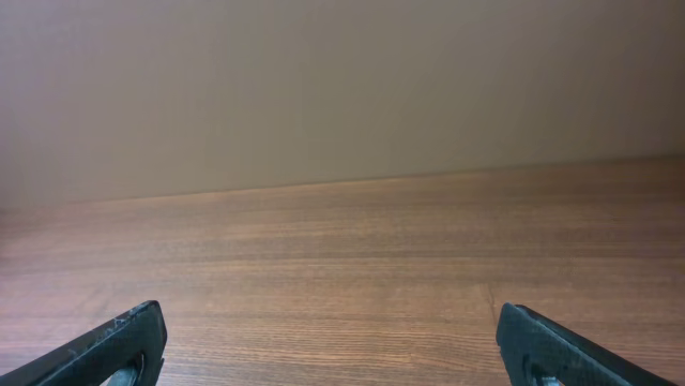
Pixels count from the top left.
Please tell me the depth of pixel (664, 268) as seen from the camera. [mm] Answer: 336
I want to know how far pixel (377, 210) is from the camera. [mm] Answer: 526
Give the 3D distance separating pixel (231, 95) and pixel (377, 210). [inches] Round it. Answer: 12
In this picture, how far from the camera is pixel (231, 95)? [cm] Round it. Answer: 59
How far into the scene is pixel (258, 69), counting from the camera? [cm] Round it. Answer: 56
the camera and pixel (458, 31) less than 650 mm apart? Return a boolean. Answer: true
